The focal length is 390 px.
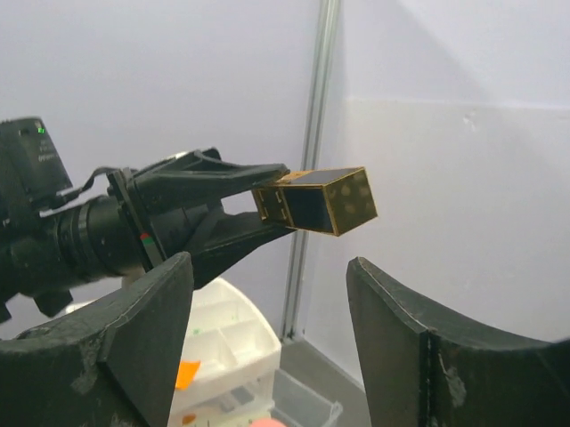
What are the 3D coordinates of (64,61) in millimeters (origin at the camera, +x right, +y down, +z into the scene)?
(-354, -244, 607)

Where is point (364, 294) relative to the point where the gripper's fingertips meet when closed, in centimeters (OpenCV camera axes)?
(3.1, 0.5, -2.9)

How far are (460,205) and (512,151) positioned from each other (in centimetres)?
11.5

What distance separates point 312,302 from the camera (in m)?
0.972

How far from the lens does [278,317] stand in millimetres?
1017

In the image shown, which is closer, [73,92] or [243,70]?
[73,92]

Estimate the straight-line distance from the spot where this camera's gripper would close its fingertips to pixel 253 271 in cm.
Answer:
79.6

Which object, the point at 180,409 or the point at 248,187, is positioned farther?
the point at 180,409

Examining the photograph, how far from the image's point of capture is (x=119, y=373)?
0.258ft

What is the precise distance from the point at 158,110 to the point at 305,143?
0.358m

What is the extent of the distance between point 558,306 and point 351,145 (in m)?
0.480

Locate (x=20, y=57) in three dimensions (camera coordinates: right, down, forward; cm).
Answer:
(-40.3, -23.8, 57.3)

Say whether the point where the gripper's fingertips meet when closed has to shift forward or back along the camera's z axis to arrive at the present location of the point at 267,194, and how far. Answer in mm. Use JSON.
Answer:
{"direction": "forward", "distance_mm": 49}

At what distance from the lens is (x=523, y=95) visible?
1.878 feet

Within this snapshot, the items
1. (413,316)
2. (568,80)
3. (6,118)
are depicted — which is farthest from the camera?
(6,118)

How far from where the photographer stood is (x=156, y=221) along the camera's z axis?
218mm

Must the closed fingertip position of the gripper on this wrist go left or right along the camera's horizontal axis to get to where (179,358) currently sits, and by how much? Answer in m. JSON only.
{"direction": "left", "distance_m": 0.029}

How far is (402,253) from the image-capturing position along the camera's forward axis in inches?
29.68

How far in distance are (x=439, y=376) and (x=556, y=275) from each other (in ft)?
1.970

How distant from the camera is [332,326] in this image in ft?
3.000

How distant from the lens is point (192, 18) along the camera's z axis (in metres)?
0.704

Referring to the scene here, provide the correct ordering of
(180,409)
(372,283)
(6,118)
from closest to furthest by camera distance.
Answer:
(372,283), (180,409), (6,118)

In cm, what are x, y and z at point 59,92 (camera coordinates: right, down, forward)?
(-36.6, -19.6, 61.3)

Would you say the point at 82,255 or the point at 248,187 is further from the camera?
the point at 82,255

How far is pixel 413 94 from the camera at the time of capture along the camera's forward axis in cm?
72.0

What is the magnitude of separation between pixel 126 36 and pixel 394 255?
2.074 ft

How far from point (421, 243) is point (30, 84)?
0.710 metres
